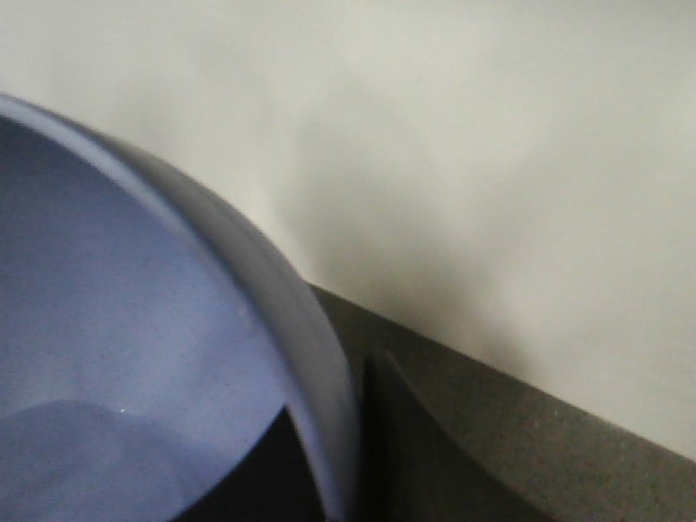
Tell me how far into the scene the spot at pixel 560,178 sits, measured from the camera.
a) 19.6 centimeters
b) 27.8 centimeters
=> b
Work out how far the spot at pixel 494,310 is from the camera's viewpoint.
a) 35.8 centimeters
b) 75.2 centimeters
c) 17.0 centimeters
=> a
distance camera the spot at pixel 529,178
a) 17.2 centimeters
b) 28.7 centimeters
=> b
